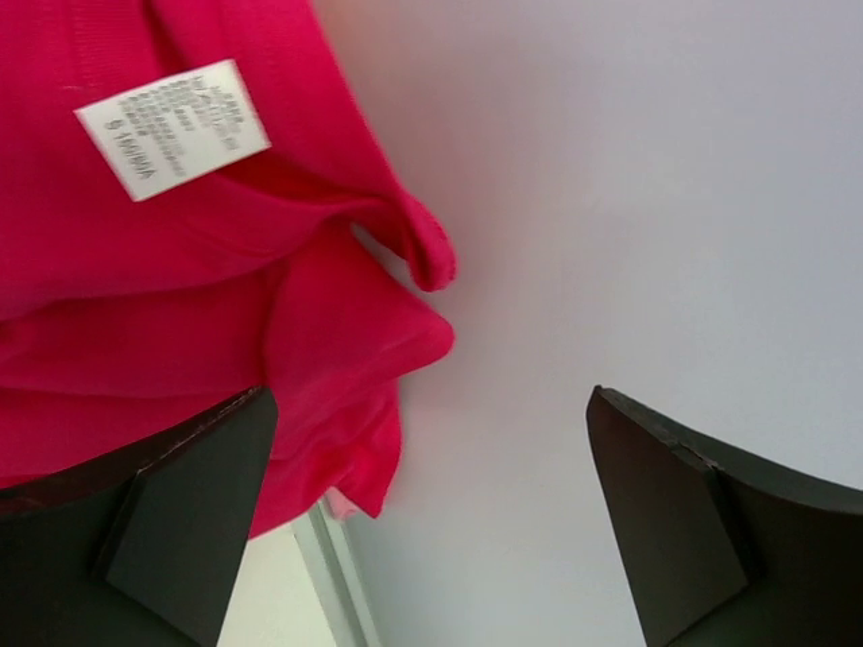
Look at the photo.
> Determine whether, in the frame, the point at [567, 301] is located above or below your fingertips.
In the frame, the point at [567, 301] is above the fingertips.
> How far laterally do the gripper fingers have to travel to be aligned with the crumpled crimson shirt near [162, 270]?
Should be 79 millimetres left.
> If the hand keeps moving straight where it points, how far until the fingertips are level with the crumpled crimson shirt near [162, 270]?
Approximately 33 millimetres.
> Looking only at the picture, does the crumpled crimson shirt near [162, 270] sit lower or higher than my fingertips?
The crumpled crimson shirt near [162, 270] is higher in the picture.
